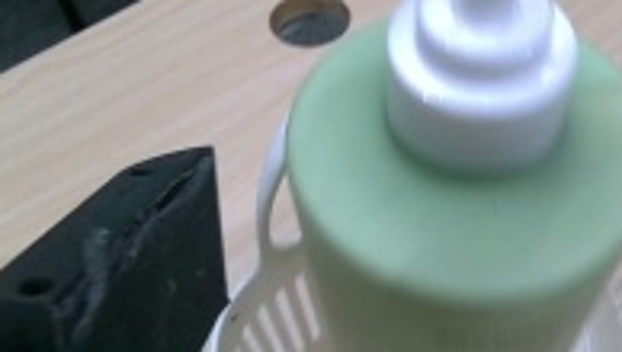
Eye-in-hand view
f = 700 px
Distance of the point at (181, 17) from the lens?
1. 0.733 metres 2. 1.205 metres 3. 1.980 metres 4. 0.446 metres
4. 0.446 metres
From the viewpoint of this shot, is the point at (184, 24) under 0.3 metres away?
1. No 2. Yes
1. No
